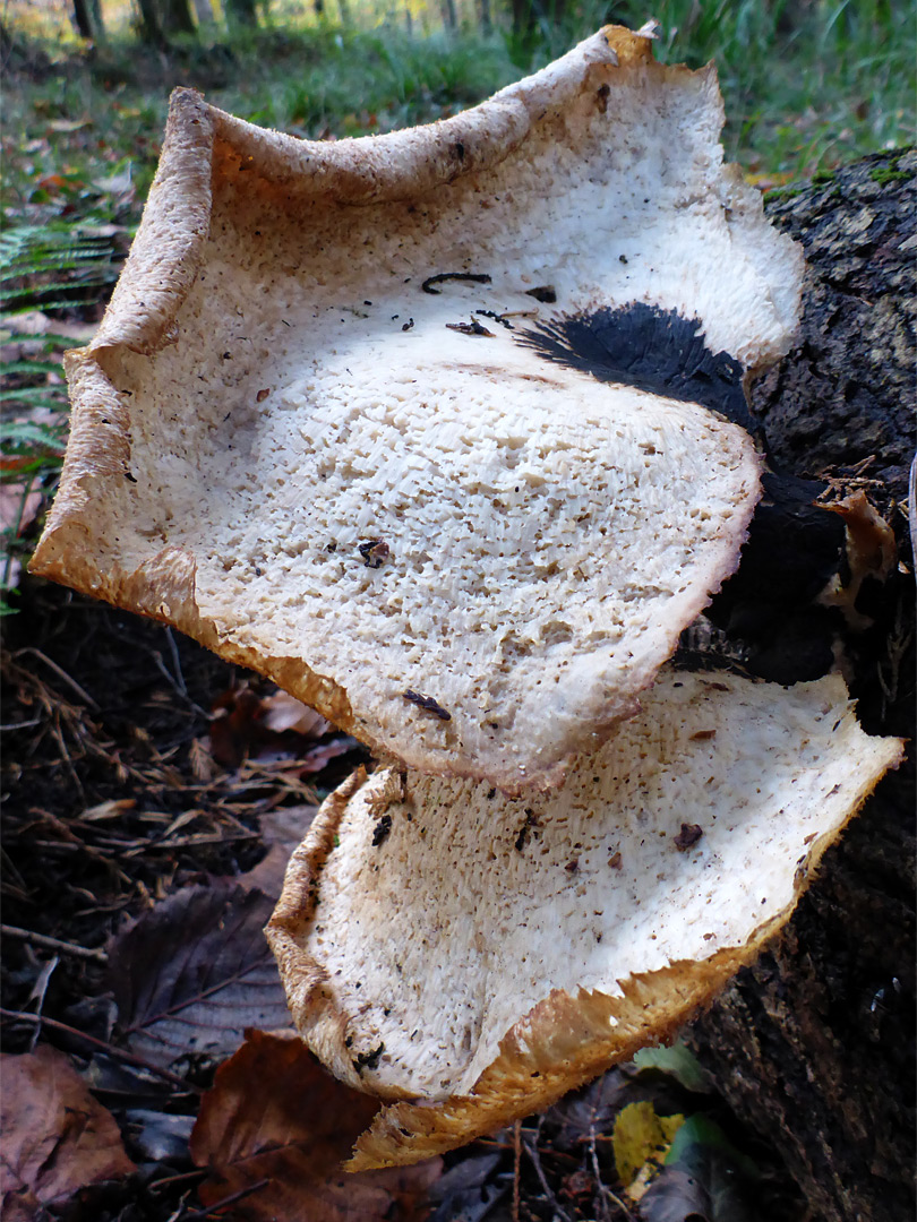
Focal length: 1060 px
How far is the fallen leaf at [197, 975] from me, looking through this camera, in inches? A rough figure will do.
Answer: 19 in
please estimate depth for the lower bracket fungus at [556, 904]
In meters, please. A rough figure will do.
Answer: 0.31 m
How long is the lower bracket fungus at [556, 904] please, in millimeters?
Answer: 193 mm
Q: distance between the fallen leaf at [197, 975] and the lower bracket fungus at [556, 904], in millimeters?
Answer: 241 mm
